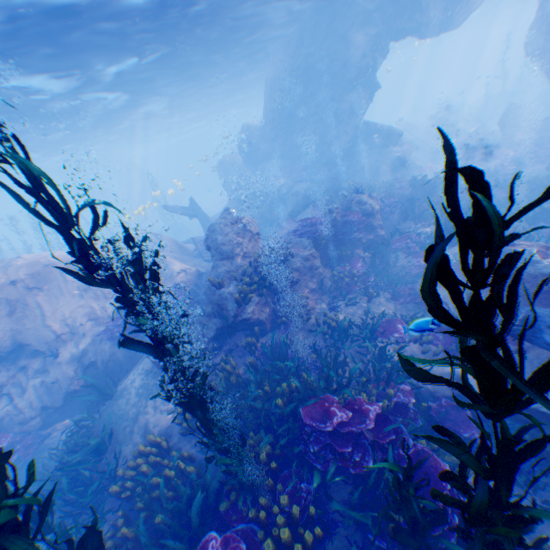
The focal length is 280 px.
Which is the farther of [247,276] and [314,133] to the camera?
[314,133]

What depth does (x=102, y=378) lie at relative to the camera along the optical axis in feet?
37.5

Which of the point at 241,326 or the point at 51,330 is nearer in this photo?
the point at 241,326

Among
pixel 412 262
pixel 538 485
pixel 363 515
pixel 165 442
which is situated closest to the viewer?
pixel 363 515

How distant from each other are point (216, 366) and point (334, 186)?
61.2 ft

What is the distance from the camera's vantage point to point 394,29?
17844mm

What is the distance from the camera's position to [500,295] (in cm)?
165

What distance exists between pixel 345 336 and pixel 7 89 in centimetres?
2039

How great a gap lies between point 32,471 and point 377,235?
12.2 metres

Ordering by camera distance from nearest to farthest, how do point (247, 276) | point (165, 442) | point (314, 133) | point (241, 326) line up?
point (165, 442) < point (241, 326) < point (247, 276) < point (314, 133)

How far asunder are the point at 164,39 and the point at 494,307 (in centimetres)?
1928

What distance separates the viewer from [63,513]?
7270 mm

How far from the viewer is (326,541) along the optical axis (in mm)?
4930

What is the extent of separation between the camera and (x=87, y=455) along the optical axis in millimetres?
7746

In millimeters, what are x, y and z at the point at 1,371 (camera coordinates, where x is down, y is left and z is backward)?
(3840, 10871, -10922)

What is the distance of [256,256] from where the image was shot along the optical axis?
980 cm

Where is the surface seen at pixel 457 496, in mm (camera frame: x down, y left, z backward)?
(4036, -3331, -5016)

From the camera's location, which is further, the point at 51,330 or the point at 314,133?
the point at 314,133

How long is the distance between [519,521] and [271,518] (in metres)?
4.32

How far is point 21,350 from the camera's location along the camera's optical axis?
11.2 meters

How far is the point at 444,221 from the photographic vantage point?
13133 mm

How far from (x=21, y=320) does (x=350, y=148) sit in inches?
904

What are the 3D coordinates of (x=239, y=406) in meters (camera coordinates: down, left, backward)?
(3.28, 0.89, -6.84)
